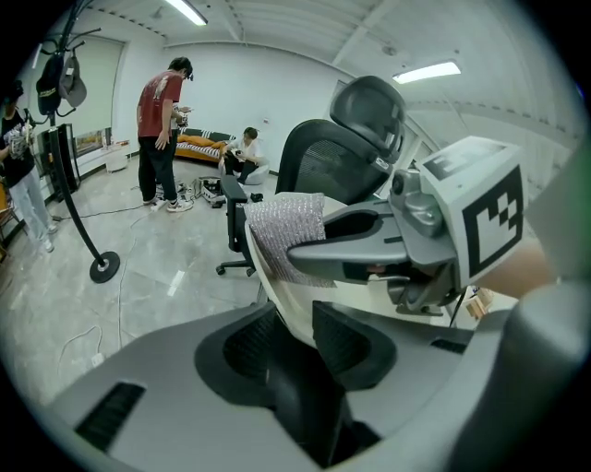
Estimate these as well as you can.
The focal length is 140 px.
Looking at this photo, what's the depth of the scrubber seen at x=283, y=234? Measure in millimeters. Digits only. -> 127
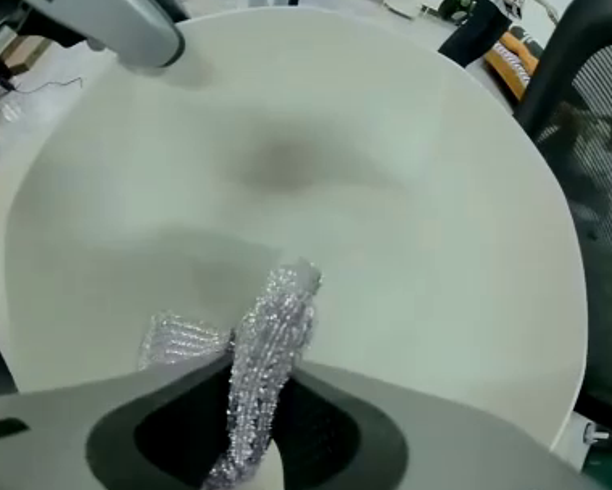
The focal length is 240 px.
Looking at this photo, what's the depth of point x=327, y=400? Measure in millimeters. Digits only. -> 71
